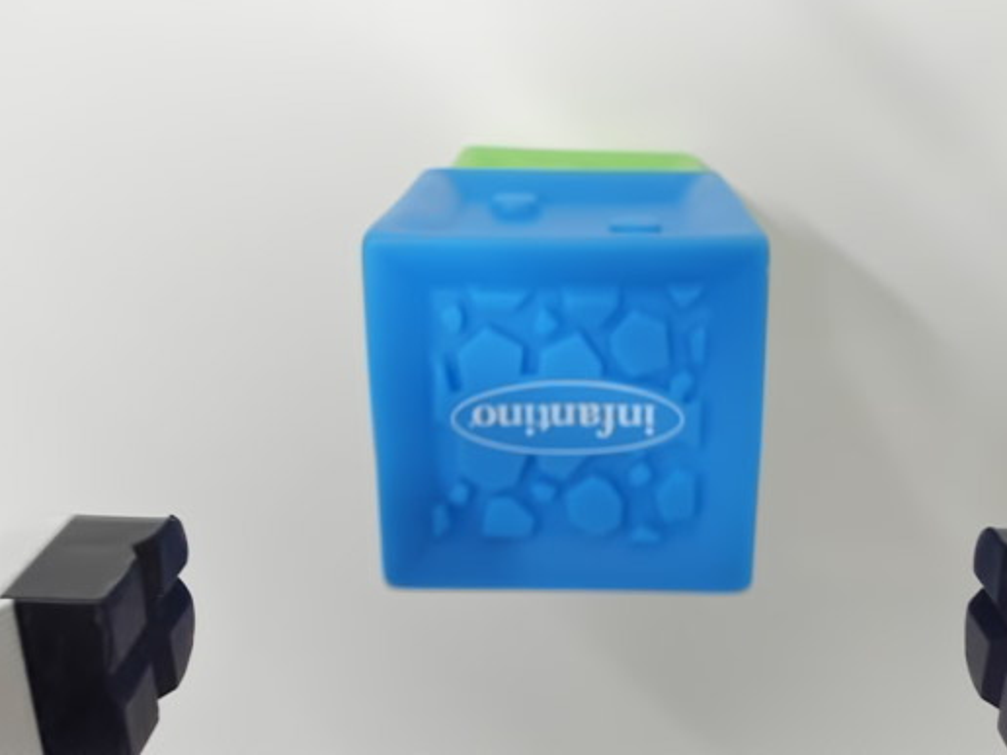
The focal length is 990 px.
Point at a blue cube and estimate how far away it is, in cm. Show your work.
Location: (570, 320)
Edge pixels: (371, 376), (762, 381)
Size in pixels = √((762 - 371)² + (381 - 376)²) = 391 px
Physical size ≈ 5.3 cm
Distance from the camera = focal length · physical size / size in pixels = 990 · 5.3 / 391 = 13.4 cm
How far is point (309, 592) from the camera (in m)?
0.258
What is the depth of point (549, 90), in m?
0.223
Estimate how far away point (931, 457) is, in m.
0.248
